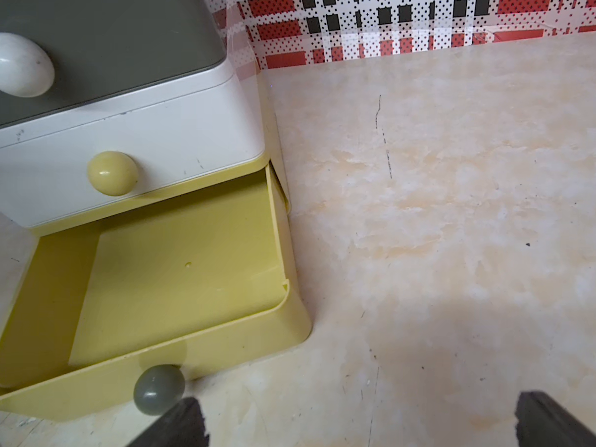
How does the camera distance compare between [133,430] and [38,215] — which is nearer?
[133,430]

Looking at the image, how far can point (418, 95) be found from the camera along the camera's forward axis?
409 millimetres

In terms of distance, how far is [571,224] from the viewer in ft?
0.806

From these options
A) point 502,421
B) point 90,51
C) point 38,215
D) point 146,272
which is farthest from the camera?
point 146,272

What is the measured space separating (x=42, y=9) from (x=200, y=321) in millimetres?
206

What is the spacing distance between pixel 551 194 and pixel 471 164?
3.11 inches

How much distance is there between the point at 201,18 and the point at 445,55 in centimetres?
37.5

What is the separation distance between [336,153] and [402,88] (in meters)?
0.141

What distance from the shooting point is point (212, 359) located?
0.243 meters

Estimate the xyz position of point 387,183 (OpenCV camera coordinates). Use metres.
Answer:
(0.093, -0.038, 0.331)

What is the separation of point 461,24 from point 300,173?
341 mm

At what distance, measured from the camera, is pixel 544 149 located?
300 mm

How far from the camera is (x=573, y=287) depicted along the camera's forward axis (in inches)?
8.53

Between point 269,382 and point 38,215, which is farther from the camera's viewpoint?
point 38,215

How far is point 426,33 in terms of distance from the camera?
48.8 cm

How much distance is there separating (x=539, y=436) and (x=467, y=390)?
0.144 meters

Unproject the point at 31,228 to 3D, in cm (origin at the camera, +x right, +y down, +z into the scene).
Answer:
(-20.4, 0.5, 30.5)

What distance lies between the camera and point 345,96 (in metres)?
0.450

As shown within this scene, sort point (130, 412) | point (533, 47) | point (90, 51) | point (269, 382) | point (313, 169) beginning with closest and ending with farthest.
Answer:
point (90, 51) → point (269, 382) → point (130, 412) → point (313, 169) → point (533, 47)

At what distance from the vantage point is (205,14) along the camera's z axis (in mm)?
215

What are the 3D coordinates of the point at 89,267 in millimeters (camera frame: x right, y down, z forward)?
(-192, 39, 356)

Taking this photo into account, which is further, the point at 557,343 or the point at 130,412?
the point at 130,412

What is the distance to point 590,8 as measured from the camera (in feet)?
1.306
